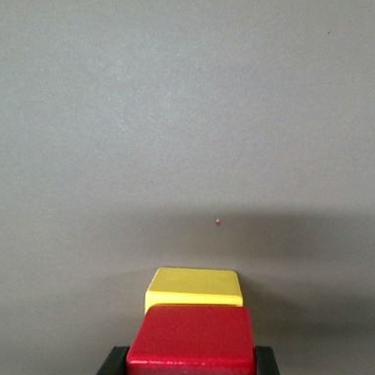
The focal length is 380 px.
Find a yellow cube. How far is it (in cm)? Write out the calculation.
Pixel: (192, 287)
Edge pixels: (147, 291), (239, 284)
Size in pixels = sqrt((239 - 147)^2 + (291 - 284)^2) = 92 px
Physical size: about 5.1 cm
Distance from the camera = focal length * physical size / size in pixels = 380 * 5.1 / 92 = 21.1 cm
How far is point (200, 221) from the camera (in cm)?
23.2
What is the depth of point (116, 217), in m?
0.23
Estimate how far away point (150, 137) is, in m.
0.22
